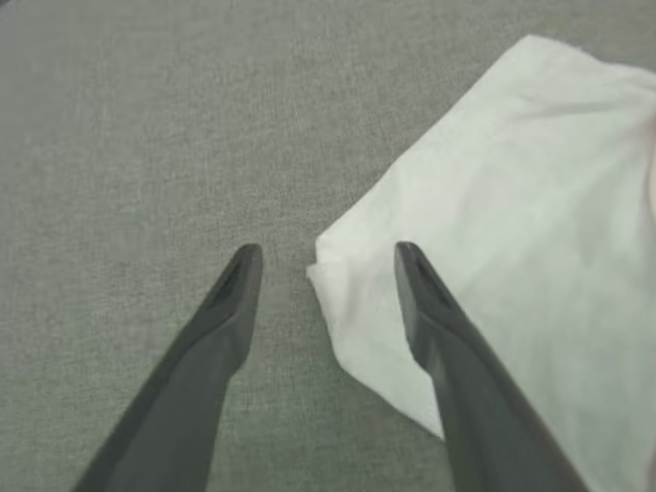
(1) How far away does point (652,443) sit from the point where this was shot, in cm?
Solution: 10.8 centimeters
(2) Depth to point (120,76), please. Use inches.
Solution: 7.1 inches
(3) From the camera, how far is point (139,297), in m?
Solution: 0.145 meters
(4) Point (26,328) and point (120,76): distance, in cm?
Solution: 12.4 centimeters
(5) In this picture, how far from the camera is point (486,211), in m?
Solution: 0.126 meters
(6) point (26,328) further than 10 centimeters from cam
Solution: Yes
